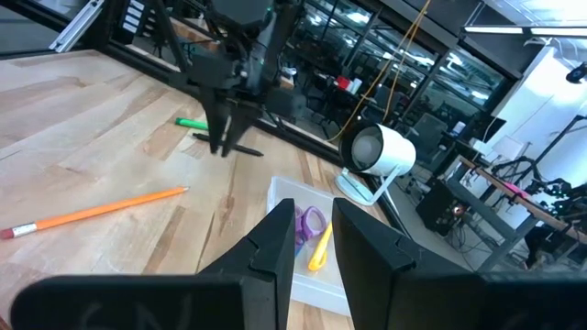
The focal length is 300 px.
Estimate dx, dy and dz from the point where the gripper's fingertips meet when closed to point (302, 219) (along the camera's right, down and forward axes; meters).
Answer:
(0.003, 0.063, 0.334)

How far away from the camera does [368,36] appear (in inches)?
165.88

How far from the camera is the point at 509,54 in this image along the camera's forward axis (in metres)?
4.340

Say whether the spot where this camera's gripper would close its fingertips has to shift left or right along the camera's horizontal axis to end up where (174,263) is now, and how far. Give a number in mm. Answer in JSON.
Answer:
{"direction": "left", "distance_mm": 123}

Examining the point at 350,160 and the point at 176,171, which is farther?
the point at 350,160

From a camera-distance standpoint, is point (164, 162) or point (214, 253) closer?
point (214, 253)

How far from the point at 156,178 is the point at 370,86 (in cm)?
413.4

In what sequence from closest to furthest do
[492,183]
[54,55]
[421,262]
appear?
1. [421,262]
2. [54,55]
3. [492,183]

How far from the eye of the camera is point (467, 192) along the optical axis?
327.3cm

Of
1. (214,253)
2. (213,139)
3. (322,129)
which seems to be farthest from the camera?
(322,129)

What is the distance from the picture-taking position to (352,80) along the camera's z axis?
3.809m

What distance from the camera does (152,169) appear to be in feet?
1.292

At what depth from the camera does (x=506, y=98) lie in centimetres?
421.6

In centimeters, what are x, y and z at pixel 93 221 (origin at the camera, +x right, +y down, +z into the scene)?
(-18.7, 5.3, 27.6)

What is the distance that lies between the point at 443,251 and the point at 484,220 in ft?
1.873

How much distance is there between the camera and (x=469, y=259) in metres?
3.144

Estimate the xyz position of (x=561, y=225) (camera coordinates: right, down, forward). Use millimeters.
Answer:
(2469, 565, 2705)

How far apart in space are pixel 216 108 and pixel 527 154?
14.235ft

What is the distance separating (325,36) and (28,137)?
4335mm

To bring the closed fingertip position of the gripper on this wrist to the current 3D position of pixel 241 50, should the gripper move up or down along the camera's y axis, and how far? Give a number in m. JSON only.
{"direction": "up", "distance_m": 0.146}

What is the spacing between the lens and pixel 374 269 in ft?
0.232

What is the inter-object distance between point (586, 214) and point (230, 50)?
377.3cm

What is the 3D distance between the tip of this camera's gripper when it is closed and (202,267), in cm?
22.5

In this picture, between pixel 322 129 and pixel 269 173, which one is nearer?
pixel 269 173

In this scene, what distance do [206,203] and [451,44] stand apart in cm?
490.2

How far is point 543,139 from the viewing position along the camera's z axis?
350.1 cm

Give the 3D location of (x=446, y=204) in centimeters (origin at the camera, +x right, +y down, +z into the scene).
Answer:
(171.6, 45.2, 331.5)
